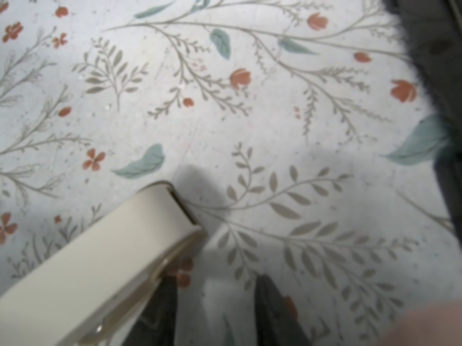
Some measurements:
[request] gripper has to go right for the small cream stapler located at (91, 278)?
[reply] no
